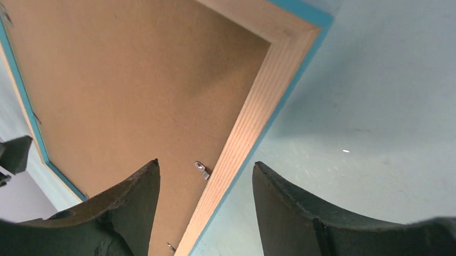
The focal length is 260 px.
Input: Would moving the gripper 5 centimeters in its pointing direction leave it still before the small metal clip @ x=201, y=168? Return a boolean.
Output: false
